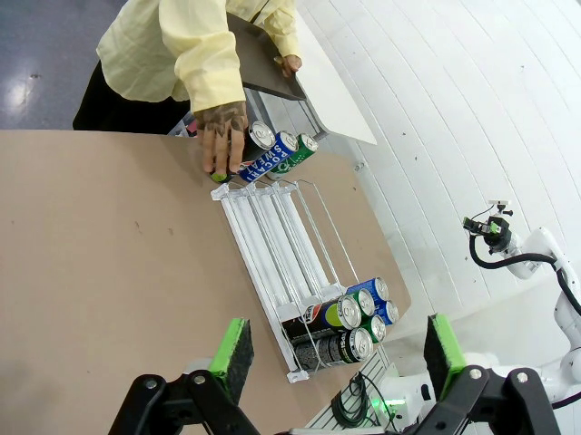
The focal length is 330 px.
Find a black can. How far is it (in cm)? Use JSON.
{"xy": [336, 316], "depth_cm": 49.2}
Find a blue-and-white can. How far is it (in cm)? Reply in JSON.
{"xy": [376, 285], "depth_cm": 62.2}
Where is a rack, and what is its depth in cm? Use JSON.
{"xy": [285, 266], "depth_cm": 65.7}
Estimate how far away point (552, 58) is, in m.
1.274
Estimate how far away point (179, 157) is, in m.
0.573
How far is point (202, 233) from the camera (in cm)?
54.6
